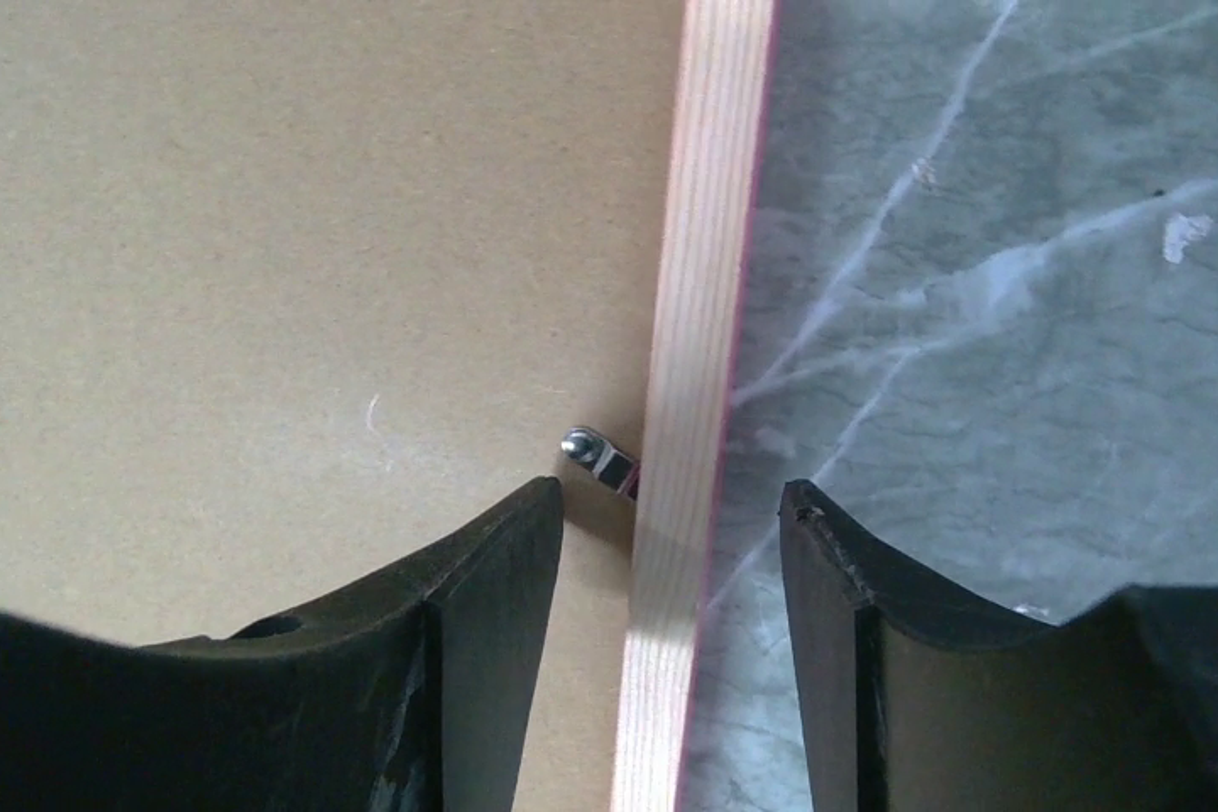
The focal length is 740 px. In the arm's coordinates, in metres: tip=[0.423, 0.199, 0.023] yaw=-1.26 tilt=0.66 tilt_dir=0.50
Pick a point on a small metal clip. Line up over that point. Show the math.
Small metal clip: at (587, 449)
Spot straight below the gripper: (674, 486)
Error right in the image ≈ -0.020 m
Error up in the image ≈ 0.007 m
Image right, in the arm's axes = (cos(yaw), sin(yaw)) = (cos(-1.26), sin(-1.26)) = (0.306, -0.952)
Image up, in the arm's axes = (-sin(yaw), cos(yaw)) = (0.952, 0.306)
Move = error right × image right + error up × image up = -0.020 × (0.306, -0.952) + 0.007 × (0.952, 0.306) = (0.001, 0.021) m
New position = tip + move = (0.423, 0.199) + (0.001, 0.021) = (0.424, 0.220) m
Distance to move = √(0.001² + 0.021²) = 0.021 m
Lined up to begin with (within 0.02 m)? 0.021 ≥ 0.02, so no
